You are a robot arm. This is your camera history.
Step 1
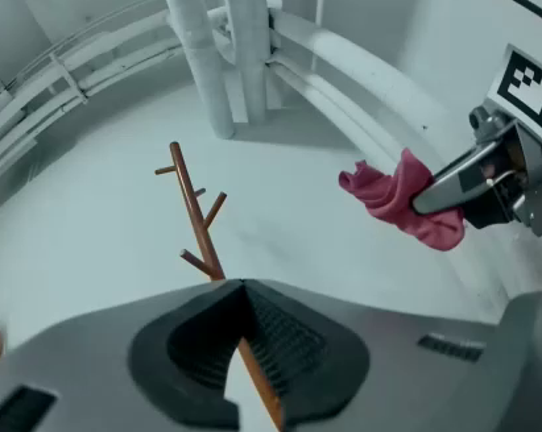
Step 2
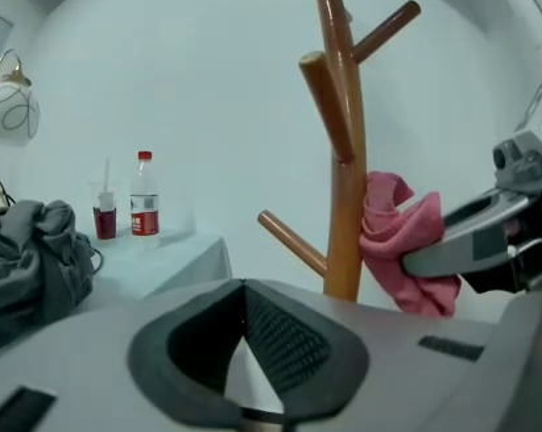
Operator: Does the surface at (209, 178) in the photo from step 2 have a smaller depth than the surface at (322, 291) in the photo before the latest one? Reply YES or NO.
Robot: YES
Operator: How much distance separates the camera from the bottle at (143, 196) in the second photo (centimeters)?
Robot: 35.6 centimetres
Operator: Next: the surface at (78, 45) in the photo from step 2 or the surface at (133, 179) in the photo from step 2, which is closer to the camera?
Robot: the surface at (133, 179) in the photo from step 2
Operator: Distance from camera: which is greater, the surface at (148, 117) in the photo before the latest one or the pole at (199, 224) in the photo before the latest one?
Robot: the surface at (148, 117) in the photo before the latest one
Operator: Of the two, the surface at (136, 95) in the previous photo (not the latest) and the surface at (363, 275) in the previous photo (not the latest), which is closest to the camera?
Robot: the surface at (363, 275) in the previous photo (not the latest)
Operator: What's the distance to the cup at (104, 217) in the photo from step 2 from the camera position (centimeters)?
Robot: 38.6 centimetres
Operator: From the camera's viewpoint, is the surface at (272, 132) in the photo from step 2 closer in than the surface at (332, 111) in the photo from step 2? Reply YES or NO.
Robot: NO
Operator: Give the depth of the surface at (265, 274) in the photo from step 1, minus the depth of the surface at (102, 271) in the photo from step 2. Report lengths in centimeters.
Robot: 49.3 centimetres
